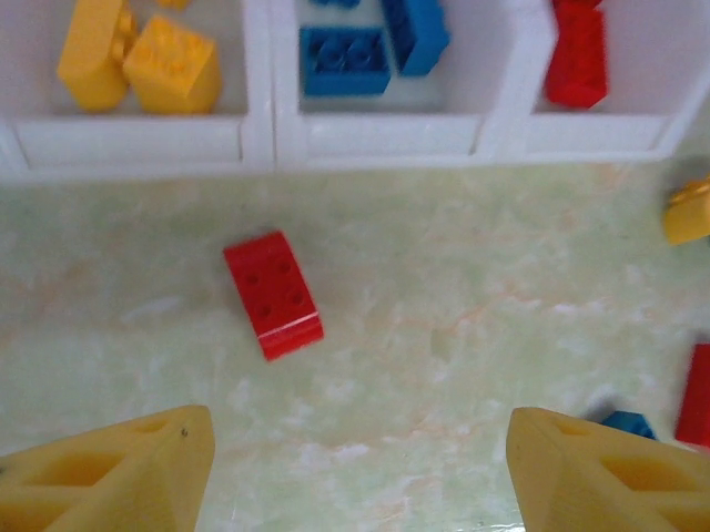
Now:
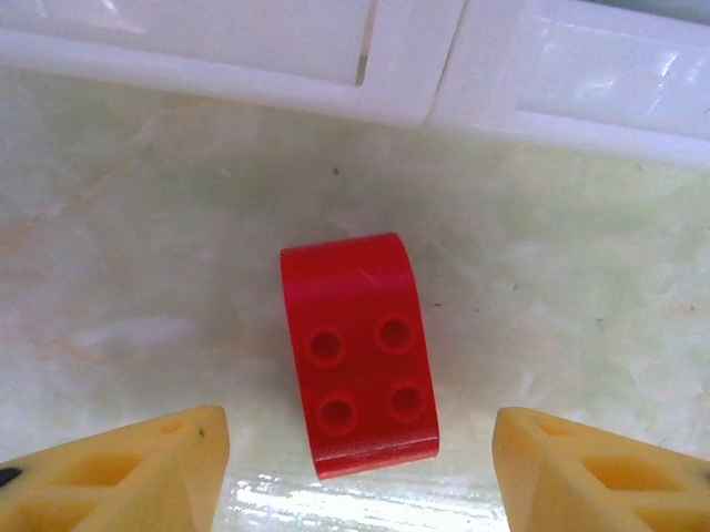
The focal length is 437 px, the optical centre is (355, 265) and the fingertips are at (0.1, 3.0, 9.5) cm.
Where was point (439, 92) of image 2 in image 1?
[276, 157]
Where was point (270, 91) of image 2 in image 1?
[203, 170]
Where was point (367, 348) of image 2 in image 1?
[272, 277]
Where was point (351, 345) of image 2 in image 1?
[264, 277]
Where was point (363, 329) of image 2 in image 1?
[268, 269]
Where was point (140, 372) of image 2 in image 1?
[157, 330]
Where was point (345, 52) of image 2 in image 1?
[232, 148]
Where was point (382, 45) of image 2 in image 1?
[246, 143]
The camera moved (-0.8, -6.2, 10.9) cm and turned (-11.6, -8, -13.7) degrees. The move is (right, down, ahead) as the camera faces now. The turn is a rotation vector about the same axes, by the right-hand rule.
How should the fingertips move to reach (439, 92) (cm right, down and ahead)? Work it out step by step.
In image 1: (276, 157)
Lens distortion: small
With the camera's turn undone = (276, 157) rotated by (11.6, 8, 13.7) degrees = (374, 50)
Parallax in x = 374 − 439 = -65 px
Pixels from centre = 374 − 355 = 19 px
Depth = (focal length × move right − pixels from centre × move ahead) / parallax = (437 × (-0.8) − 19 × 10.9) / (-65) = (-349.6 − 207.1) / (-65) = -556.7 / (-65) = 8.6 cm
Right of the camera = (x − centre x) × depth / focal length = (439 − 355) × 8.6 / 437 = 1.7 cm
Down from the camera = (y − centre y) × depth / focal length = (92 − 265) × 8.6 / 437 = -3.4 cm
From the fingertips = (right, down, depth) − fingertips = (1.7, -3.4, 8.6) − (0.1, 3.0, 9.5) = (1.6, -6.4, -0.9) cm
Would the fingertips close on that exact spot? no
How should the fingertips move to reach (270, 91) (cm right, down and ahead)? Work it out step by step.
In image 1: (203, 170)
Lens distortion: small
With the camera's turn undone = (203, 170) rotated by (11.6, 8, 13.7) degrees = (298, 49)
Parallax in y = 49 − 91 = -42 px
Pixels from centre = 49 − 265 = -216 px
Depth = (focal length × move down − pixels from centre × move ahead) / parallax = (437 × (-6.2) − (-216) × 10.9) / (-42) = (-2709.4 − (-2354.4)) / (-42) = -355 / (-42) = 8.5 cm
Right of the camera = (x − centre x) × depth / focal length = (270 − 355) × 8.5 / 437 = -1.7 cm
Down from the camera = (y − centre y) × depth / focal length = (91 − 265) × 8.5 / 437 = -3.4 cm
From the fingertips = (right, down, depth) − fingertips = (-1.7, -3.4, 8.5) − (0.1, 3.0, 9.5) = (-1.8, -6.4, -1.0) cm
Would the fingertips close on that exact spot? no
